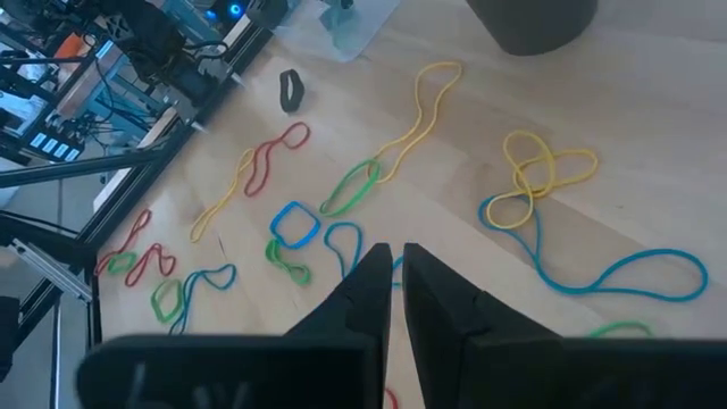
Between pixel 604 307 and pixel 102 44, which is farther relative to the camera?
pixel 102 44

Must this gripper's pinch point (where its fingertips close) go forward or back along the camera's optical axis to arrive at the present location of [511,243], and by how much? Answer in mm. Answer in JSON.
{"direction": "forward", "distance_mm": 145}

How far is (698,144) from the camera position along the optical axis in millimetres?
218

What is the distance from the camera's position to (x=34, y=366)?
238.0cm

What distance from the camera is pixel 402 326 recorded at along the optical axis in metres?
0.272

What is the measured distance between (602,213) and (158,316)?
18.90 inches

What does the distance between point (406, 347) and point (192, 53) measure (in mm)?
580

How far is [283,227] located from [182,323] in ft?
0.546

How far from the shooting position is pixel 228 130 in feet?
1.880

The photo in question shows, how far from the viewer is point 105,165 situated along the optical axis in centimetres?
59.8

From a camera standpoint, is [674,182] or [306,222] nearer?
[674,182]

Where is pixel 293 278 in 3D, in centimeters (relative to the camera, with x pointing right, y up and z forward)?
(-6.5, -7.3, 35.5)

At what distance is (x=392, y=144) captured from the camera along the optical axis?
1.185 feet

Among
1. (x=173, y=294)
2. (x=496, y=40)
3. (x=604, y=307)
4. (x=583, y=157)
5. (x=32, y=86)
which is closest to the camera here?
(x=604, y=307)

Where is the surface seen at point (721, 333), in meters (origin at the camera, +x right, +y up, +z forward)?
(0.175, -0.063, 0.178)

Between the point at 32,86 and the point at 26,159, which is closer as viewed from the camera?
the point at 26,159

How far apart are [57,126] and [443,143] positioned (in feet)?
6.489

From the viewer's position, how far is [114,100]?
1722 mm

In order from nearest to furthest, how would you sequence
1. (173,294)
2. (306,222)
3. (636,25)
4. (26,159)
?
(636,25), (306,222), (173,294), (26,159)

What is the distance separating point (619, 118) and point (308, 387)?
29.2 centimetres

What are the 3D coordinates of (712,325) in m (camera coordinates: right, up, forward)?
(0.174, -0.061, 0.181)

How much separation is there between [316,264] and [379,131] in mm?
148

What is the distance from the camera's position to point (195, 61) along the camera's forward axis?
610mm

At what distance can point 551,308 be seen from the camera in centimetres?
22.3

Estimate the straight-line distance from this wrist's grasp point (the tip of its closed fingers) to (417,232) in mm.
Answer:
195

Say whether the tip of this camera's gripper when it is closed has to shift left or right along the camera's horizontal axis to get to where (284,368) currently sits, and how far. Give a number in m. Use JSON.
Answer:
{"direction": "left", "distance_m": 0.018}

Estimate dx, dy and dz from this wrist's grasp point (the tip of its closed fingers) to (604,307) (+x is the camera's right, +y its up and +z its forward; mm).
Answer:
(128, -41, 99)
